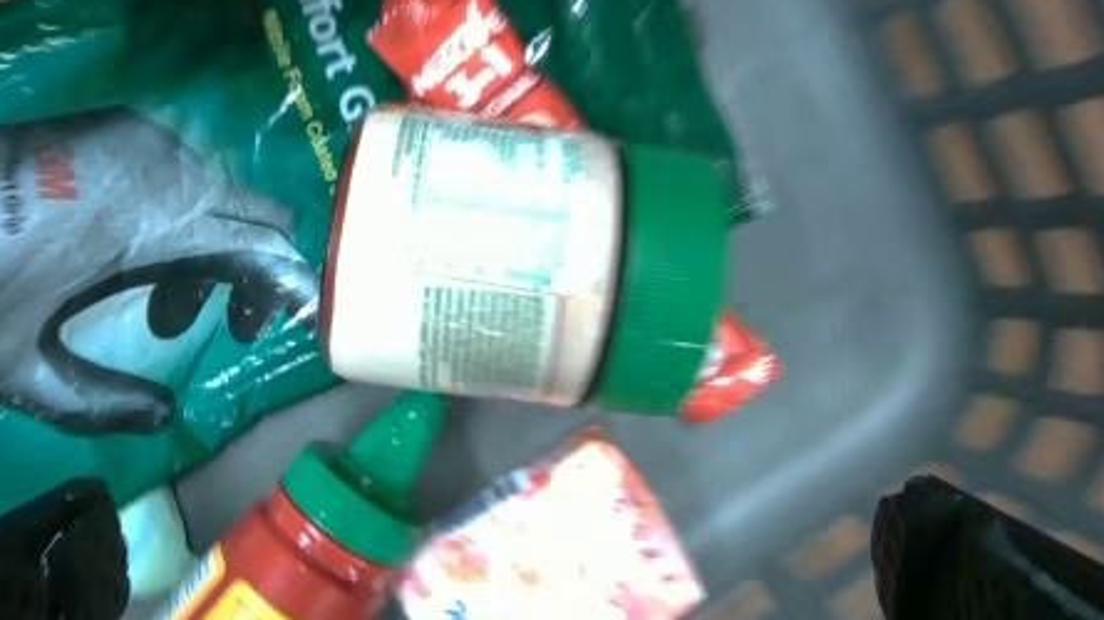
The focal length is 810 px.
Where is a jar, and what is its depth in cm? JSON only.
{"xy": [524, 269], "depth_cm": 16.7}
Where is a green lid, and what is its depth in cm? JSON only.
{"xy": [348, 489], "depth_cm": 20.1}
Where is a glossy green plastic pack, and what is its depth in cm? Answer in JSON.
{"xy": [28, 174], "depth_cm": 17.1}
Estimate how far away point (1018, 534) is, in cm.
7.6
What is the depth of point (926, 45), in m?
0.22
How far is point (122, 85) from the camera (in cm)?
18.0
